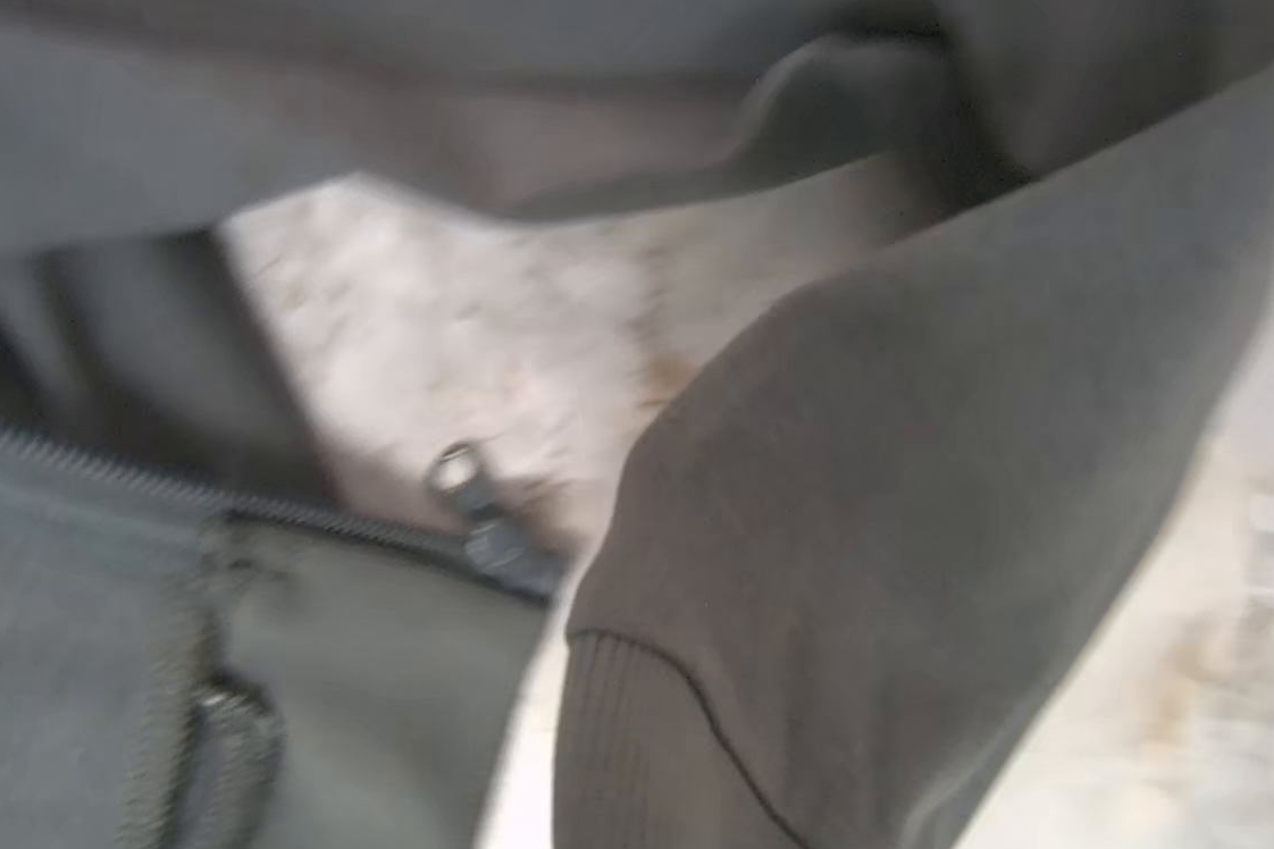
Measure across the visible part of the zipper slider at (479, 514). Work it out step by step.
True span: about 3.7 cm
Opposite edges: (436, 458), (546, 600)
Apparent span = sqrt((546 - 436)^2 + (600 - 458)^2) = 180 px
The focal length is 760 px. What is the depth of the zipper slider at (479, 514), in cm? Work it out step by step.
Distance from the camera = focal length * true span / apparent span = 760 * 3.7 / 180 = 15.6 cm
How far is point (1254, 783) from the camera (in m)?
0.178
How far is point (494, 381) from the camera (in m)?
0.164
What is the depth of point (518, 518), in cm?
16.6
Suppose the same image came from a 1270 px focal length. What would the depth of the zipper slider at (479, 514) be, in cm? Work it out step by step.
Distance from the camera = focal length * true span / apparent span = 1270 * 3.7 / 180 = 26.1 cm
